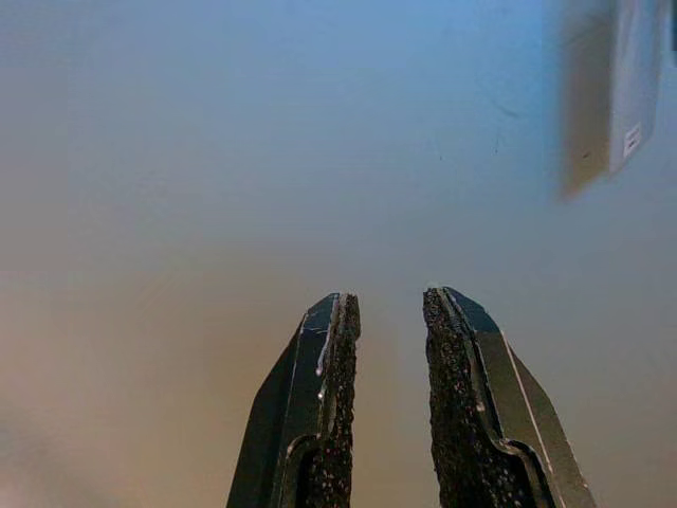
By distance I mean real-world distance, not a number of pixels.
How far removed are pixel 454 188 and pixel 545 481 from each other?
21.4cm

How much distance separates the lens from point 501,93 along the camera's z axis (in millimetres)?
235

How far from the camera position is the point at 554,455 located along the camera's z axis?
63 millimetres

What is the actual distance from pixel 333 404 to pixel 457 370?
0.081 ft

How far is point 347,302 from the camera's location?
10.0 centimetres

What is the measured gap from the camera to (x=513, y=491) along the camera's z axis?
2.49 inches

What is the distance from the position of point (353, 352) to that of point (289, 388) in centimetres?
3.3

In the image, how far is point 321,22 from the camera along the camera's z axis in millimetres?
228

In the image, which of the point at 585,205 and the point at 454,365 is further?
the point at 585,205

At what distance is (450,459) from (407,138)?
0.198m

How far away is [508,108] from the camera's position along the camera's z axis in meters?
0.237

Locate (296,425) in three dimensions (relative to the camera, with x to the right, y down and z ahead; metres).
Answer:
(-0.007, 0.027, 0.068)

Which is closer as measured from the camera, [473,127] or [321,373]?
[321,373]

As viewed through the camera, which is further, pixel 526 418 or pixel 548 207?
pixel 548 207

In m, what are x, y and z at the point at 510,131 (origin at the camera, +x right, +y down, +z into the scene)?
(0.095, -0.068, 0.243)

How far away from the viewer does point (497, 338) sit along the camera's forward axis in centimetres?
8.1

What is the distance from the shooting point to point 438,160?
0.253 m

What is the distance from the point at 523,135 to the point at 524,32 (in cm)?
5.3

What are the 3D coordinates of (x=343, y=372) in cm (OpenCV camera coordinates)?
(0.0, 2.4, 8.8)

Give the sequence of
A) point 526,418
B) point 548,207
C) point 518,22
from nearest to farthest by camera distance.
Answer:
point 526,418, point 518,22, point 548,207

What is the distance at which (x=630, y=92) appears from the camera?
0.712 feet

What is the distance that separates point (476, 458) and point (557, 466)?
13 mm

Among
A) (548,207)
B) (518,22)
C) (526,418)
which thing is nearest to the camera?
(526,418)
